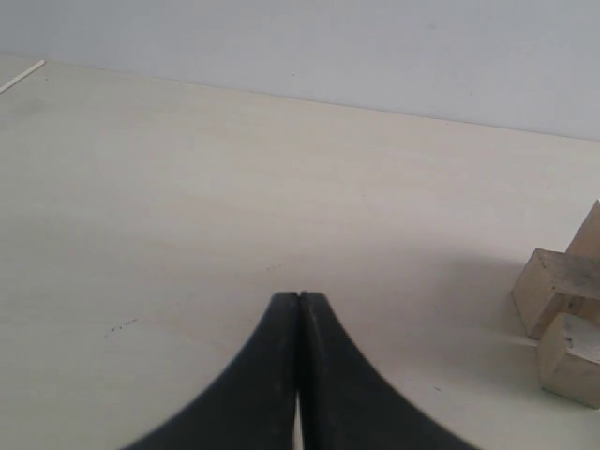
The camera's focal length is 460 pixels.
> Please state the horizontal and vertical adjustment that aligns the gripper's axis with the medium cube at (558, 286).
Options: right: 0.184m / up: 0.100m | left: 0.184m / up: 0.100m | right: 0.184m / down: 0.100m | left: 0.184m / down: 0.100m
right: 0.184m / down: 0.100m
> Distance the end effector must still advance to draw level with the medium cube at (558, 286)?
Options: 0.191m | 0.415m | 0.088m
0.191m
